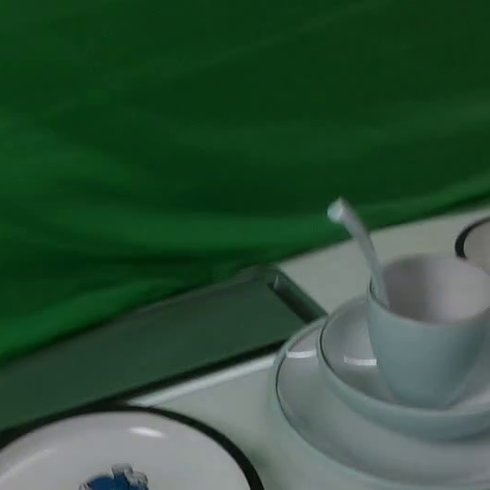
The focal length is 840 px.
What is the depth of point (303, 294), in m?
0.65
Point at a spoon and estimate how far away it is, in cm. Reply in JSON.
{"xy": [341, 213], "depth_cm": 46.8}
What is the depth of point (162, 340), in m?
0.62
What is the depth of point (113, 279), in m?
0.65
